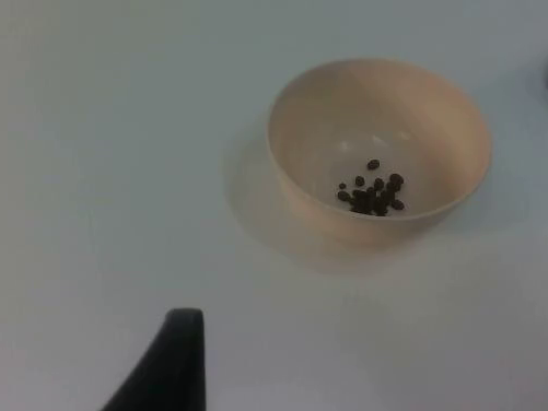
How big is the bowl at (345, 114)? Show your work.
Physical size ~ 14.4 cm
Edge pixels: (280, 184), (475, 106)
Apparent size = sqrt((475 - 280)**2 + (184 - 106)**2) = 210 px
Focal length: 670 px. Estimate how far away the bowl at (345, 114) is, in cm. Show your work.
Distance = focal length * physical size / apparent size = 670 * 14.4 / 210 = 45.9 cm
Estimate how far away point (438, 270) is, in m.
0.448
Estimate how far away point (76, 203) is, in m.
0.491
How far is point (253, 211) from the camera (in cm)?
48.3
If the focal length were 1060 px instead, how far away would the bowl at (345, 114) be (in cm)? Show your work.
Distance = focal length * physical size / apparent size = 1060 * 14.4 / 210 = 72.7 cm
